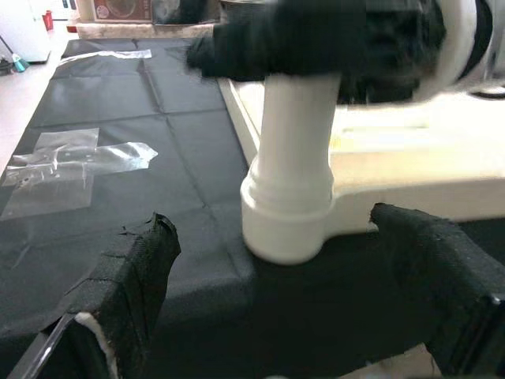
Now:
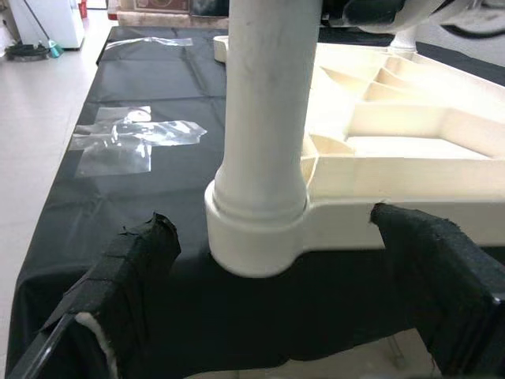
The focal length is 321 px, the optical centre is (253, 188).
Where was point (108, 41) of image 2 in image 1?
[63, 56]
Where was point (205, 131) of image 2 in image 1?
[156, 153]
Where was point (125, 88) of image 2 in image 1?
[73, 109]
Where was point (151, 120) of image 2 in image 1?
[98, 144]
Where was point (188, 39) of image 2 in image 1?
[147, 50]
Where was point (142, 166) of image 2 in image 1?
[81, 200]
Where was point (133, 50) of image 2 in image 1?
[87, 65]
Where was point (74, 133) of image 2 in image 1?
[9, 165]
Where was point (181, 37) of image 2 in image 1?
[140, 49]
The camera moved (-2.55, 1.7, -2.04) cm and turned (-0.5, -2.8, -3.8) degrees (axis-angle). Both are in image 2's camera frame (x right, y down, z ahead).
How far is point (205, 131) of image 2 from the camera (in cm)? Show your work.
Match in image 1: (156, 153)
Lens distortion: small
Corrected for the turn = (156, 153) rotated by (0.5, 2.8, 3.8) degrees = (175, 145)
Disparity in x = 175 - 205 = -30 px
Pixels from centre = 175 - 253 = -78 px
Depth = (focal length * move right - pixels from centre * move ahead) / disparity = (321 * (-2.55) - (-78) * (-2.04)) / (-30) = (-818.55 - 159.12) / (-30) = -977.67 / (-30) = 32.6 cm
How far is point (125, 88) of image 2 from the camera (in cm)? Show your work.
Match in image 1: (73, 109)
Lens distortion: small
Corrected for the turn = (73, 109) rotated by (0.5, 2.8, 3.8) degrees = (98, 97)
Disparity in x = 98 - 125 = -27 px
Pixels from centre = 98 - 253 = -155 px
Depth = (focal length * move right - pixels from centre * move ahead) / disparity = (321 * (-2.55) - (-155) * (-2.04)) / (-27) = (-818.55 - 316.2) / (-27) = -1134.75 / (-27) = 42.0 cm
